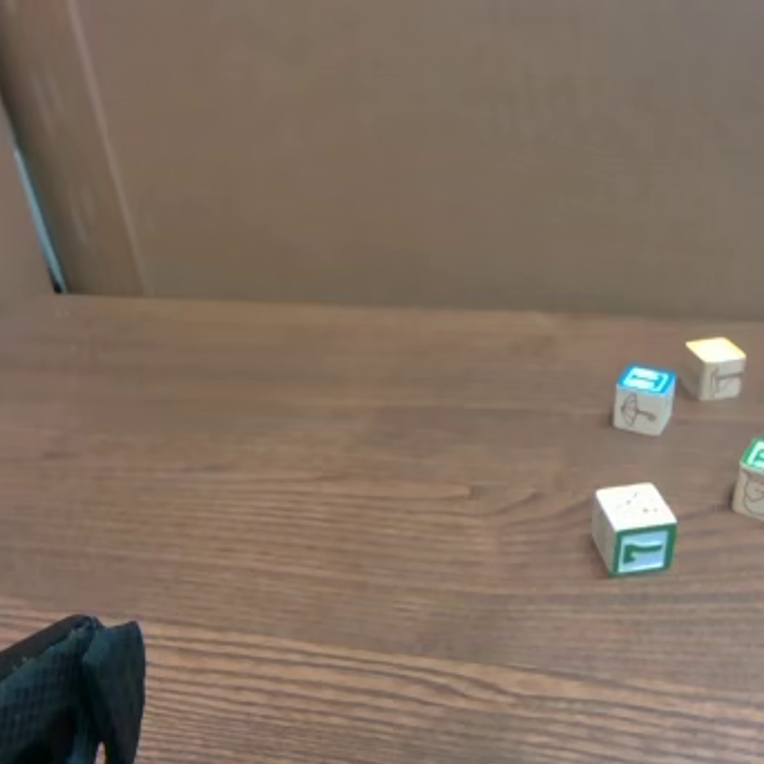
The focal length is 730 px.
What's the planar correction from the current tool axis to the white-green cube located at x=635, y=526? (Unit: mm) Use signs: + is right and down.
[78, 125]
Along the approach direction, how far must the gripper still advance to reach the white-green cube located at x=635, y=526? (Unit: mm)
203
